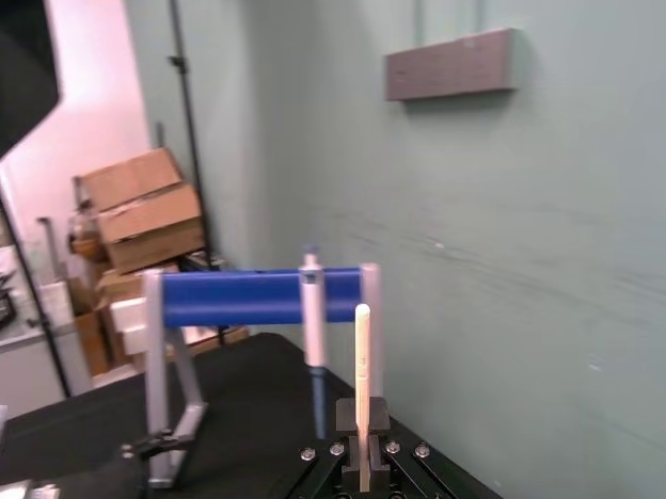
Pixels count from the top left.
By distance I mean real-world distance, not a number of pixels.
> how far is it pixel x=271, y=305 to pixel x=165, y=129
about 198.1 cm
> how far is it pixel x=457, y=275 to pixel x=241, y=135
about 99.3 cm
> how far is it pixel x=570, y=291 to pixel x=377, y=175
about 47.9 cm
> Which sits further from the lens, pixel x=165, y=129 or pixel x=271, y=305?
pixel x=165, y=129
